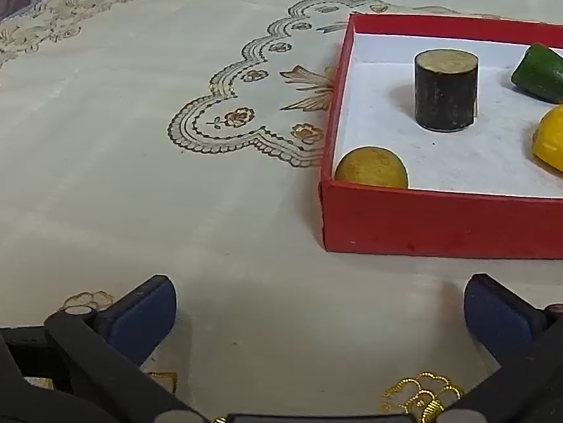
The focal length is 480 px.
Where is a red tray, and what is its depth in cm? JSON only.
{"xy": [370, 220], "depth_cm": 17.0}
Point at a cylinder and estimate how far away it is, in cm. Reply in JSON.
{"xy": [445, 75], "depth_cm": 22.8}
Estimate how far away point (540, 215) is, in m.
0.156
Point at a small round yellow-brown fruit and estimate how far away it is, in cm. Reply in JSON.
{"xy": [366, 165], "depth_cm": 18.2}
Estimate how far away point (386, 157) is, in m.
0.187
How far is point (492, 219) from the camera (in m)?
0.161
